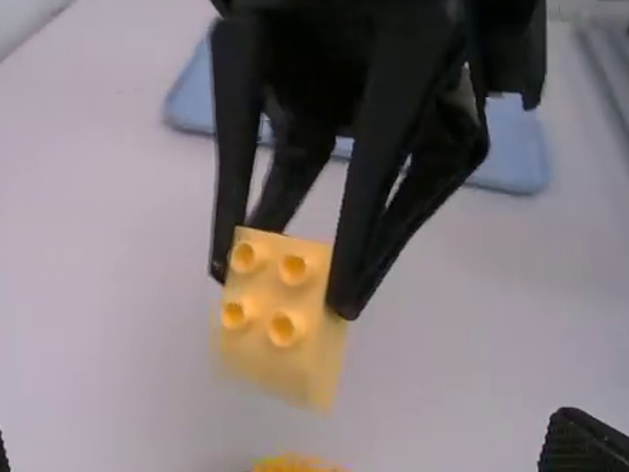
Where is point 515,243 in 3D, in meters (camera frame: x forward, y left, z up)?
(0.476, -0.166, -0.007)

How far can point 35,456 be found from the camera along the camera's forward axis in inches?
11.62

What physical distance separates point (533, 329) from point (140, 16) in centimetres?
58.6

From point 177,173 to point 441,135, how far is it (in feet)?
1.15

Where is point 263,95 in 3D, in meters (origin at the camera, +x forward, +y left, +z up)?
(0.162, 0.015, 0.041)

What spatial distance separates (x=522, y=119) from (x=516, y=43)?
468mm

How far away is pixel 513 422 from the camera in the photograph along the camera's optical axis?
35.6 centimetres

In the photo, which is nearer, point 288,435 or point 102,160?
point 288,435

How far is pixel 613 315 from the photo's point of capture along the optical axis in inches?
17.09

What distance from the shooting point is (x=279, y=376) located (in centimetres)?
14.5

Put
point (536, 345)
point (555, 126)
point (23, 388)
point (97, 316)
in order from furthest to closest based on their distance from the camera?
point (555, 126), point (536, 345), point (97, 316), point (23, 388)

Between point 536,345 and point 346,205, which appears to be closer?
point 346,205

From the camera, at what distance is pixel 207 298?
391mm

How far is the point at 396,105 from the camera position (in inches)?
5.47

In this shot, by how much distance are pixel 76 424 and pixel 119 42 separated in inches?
18.90

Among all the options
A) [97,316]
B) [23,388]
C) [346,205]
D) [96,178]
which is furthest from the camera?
[96,178]

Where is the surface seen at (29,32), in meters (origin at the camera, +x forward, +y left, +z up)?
(0.646, 0.344, 0.246)

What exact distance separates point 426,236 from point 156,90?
31.8 cm

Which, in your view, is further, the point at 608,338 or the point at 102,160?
the point at 102,160

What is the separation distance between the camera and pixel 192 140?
1.707 feet

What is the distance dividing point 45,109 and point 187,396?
1.142 ft

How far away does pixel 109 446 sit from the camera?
0.31m

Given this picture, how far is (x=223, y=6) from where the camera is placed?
0.18 meters
